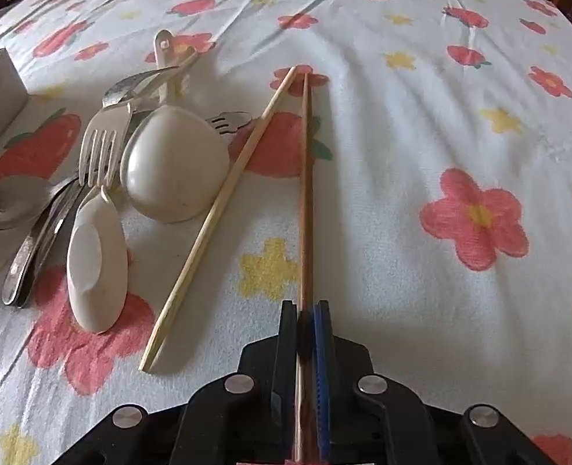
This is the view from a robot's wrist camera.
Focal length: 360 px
Q: Find the real distance, not the image one, between the darker wooden chopstick at (305, 184) and the smaller white spoon at (97, 266).
A: Approximately 3.8 inches.
Q: What depth would a depth sensor at the camera report for the white fork at (103, 143)?
A: Around 6.1 inches.
Q: Depth of the large white ladle-like spoon at (172, 167) from the viewer?
A: 5.9 inches or so.
Q: Compute the depth of the metal fork at (227, 120) in camera coordinates.
A: Roughly 7.6 inches.
Q: Would you say the flowered tablecloth at (481, 97) or the point at (200, 421) is farther from the camera?
A: Looks like the flowered tablecloth at (481, 97).
